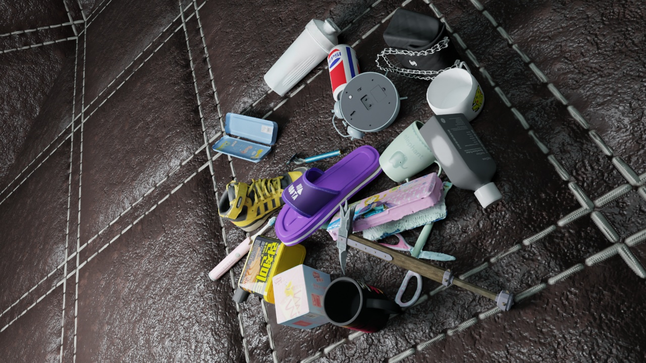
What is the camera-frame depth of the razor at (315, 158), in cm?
106.5
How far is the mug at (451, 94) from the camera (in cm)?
87.3
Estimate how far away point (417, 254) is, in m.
0.83
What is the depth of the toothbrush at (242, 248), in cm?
108.7
